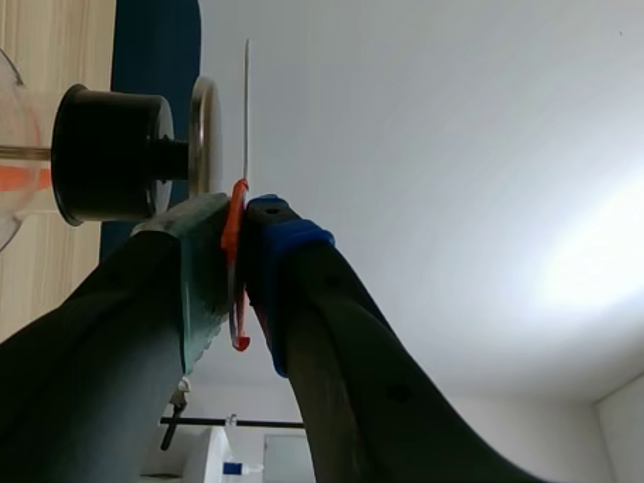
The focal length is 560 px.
(1) Determine whether the spot at column 397, row 51 or the disc @ column 205, row 138 is closer to the camera. Answer in a sentence.
Solution: That would be the disc @ column 205, row 138.
(2) Say which is nearer to the lens: the spot at column 191, row 123 or the spot at column 338, row 316. Answer in a sentence.
Solution: Pretty sure it's the spot at column 338, row 316.
(3) Which is closest to the camera between the spot at column 455, row 184 and the spot at column 208, row 408? Answer in a sentence.
Solution: Pretty sure it's the spot at column 455, row 184.
